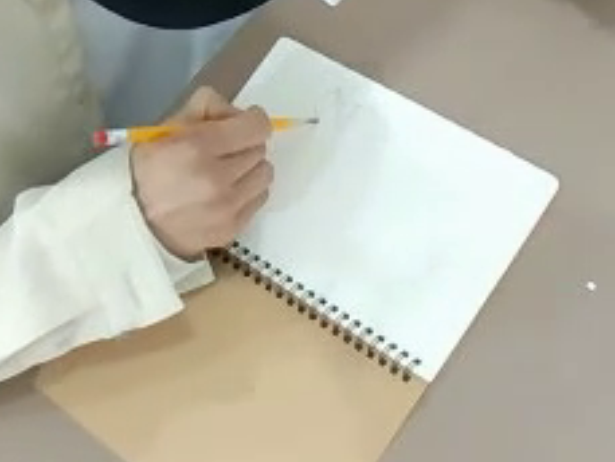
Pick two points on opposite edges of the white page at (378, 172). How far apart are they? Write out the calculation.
True size ≈ 13.0 cm
Edges: (306, 285), (421, 107)
Apparent size = √((421 − 306)² + (285 − 107)²) = 212 px
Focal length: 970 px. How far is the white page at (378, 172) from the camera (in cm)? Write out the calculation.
Distance from the camera = focal length × true size / apparent size = 970 × 13.0 / 212 = 59.5 cm
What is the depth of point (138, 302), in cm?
53.4
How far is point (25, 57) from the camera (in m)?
0.591
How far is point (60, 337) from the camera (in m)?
0.538
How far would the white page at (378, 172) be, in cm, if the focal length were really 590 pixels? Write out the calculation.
Distance from the camera = focal length × true size / apparent size = 590 × 13.0 / 212 = 36.2 cm
